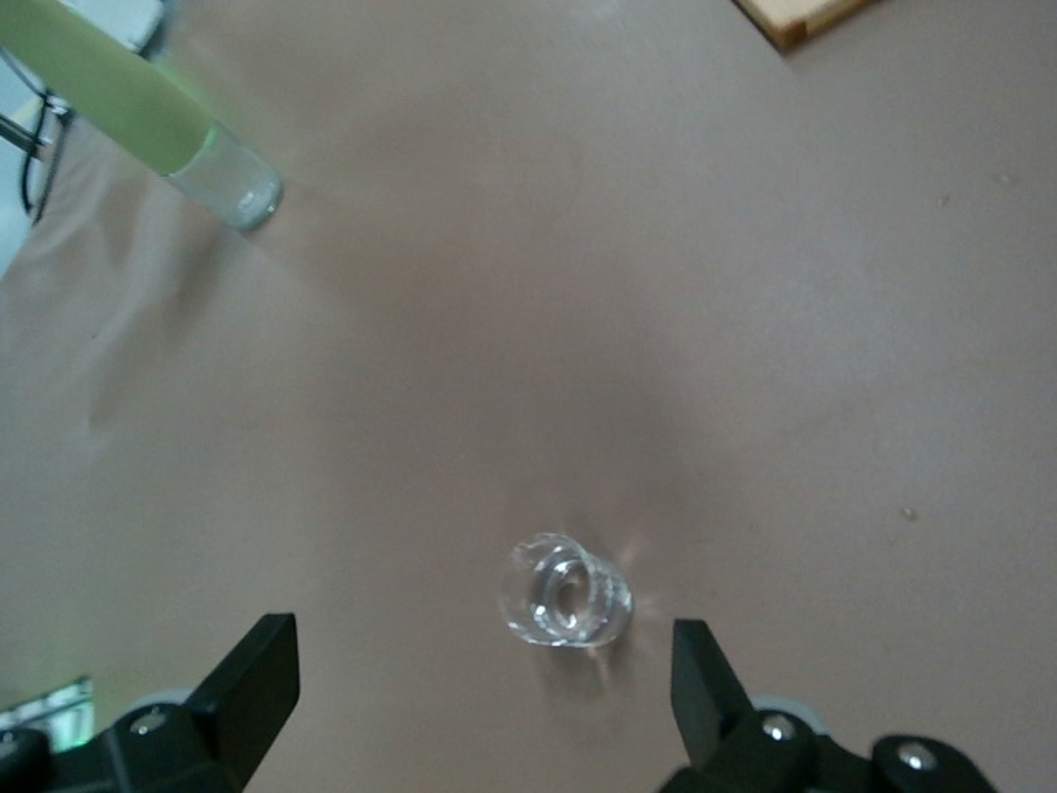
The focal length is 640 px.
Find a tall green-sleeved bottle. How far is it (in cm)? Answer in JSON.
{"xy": [111, 86], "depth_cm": 49.2}
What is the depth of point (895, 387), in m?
0.306
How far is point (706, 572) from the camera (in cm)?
31.3
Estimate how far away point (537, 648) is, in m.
0.336
